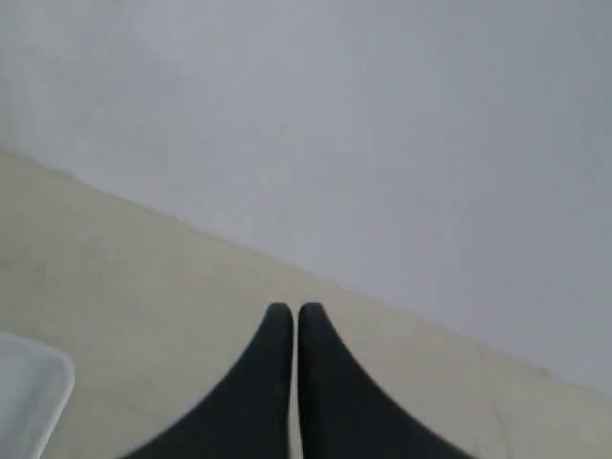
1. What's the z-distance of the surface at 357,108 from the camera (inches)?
roughly 19.0 inches
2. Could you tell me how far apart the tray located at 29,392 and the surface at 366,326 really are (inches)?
roughly 14.8 inches
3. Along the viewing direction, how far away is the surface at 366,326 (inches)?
roughly 23.9 inches
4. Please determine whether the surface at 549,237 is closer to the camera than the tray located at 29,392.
no
